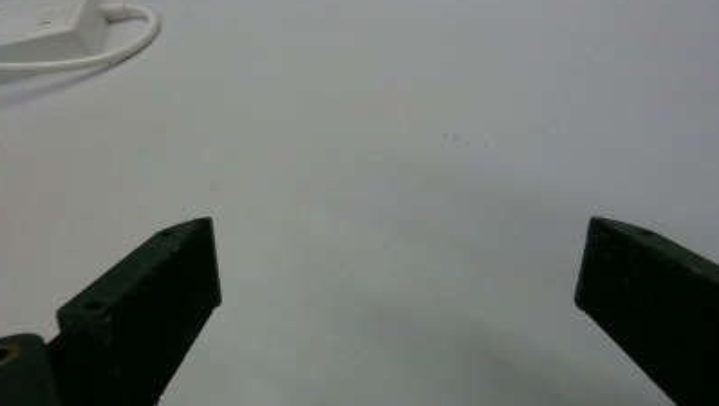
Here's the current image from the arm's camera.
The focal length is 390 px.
The range from the camera to the spot at (342, 18) is 27.7 cm.
The vector from the spot at (676, 190) to the spot at (660, 244) has a length of 10.5 cm.
Of the two, the spot at (365, 78) and the spot at (203, 293), the one nearest the camera is the spot at (203, 293).
